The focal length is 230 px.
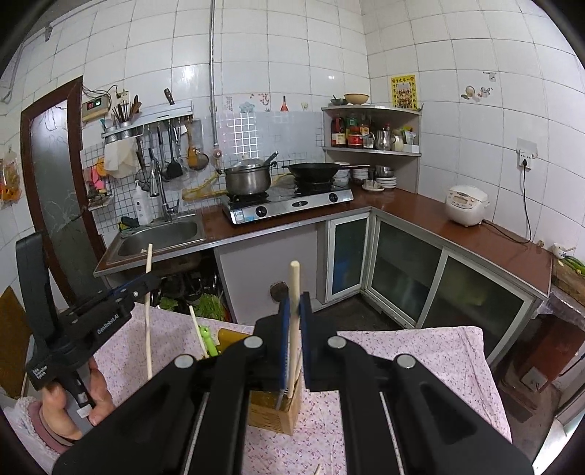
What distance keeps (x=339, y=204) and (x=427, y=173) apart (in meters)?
0.786

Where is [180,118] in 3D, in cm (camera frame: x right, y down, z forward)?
(-67.7, -73.2, 108.5)

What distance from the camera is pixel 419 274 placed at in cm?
109.5

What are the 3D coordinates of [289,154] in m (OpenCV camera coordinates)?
(-0.026, -0.630, 1.568)

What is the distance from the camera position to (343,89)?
152.5 centimetres

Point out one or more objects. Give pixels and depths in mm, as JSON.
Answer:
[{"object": "yellow-brown slotted utensil holder", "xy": [274, 413], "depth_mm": 228}, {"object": "table", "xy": [421, 351], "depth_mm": 401}, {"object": "steel sink", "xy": [161, 236], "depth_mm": 1041}, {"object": "two-burner gas stove", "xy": [289, 205], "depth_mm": 1133}, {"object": "white rice cooker", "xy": [466, 205], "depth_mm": 900}, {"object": "green-handled utensil", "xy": [208, 338], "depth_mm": 300}]

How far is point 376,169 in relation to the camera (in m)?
1.672

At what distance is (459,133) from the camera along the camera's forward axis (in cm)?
106.2

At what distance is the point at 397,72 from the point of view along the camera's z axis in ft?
4.217

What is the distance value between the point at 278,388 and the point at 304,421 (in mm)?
354

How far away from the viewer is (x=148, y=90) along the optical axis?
0.955m

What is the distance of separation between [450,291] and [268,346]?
1161 millimetres

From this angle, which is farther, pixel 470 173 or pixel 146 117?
pixel 470 173

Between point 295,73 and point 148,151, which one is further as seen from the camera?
point 295,73

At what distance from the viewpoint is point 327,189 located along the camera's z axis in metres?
1.292

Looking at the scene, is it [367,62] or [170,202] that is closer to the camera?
[170,202]

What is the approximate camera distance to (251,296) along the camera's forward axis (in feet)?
4.035

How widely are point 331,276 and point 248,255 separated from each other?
55.2cm
